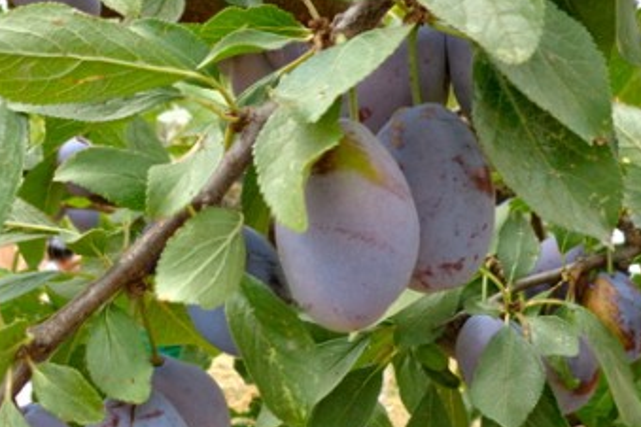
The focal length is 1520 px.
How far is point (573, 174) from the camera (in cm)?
38.8
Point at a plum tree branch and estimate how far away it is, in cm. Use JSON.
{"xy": [21, 371], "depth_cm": 40.2}
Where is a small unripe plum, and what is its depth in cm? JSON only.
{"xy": [352, 235], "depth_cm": 37.1}
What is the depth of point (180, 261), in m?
0.380
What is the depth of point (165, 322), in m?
0.498
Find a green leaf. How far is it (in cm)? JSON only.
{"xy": [65, 57], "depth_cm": 38.0}
